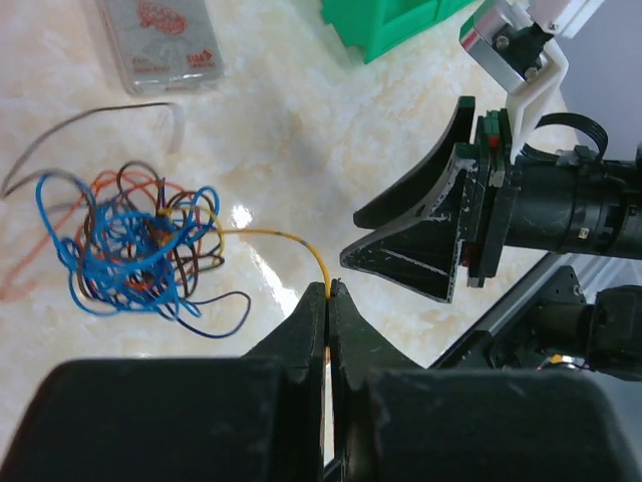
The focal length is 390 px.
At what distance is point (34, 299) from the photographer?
0.816ft

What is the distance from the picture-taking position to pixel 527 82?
185 millimetres

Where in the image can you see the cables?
(130,251)

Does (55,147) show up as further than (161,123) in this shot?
No

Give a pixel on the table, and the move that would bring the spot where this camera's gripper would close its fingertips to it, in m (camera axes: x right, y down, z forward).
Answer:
[291,121], offset (-0.032, -0.126, 0.198)

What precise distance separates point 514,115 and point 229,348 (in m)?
0.251

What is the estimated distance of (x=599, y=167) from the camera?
21.1 centimetres

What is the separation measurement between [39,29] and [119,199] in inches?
4.82

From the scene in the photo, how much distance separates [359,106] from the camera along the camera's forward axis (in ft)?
1.264

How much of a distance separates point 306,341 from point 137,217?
22.7 cm

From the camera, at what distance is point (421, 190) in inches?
10.93

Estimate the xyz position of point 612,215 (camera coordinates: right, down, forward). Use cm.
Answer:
(15.3, -1.4, 20.7)

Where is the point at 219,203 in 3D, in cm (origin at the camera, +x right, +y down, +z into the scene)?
(-8.5, -3.0, 31.1)

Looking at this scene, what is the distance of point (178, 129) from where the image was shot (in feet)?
0.984

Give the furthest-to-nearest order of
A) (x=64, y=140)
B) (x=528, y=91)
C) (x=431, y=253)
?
1. (x=64, y=140)
2. (x=431, y=253)
3. (x=528, y=91)

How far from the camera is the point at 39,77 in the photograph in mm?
259

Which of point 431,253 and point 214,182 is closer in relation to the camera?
point 431,253

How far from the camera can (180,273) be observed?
0.956ft

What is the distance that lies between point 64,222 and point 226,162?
0.121 m
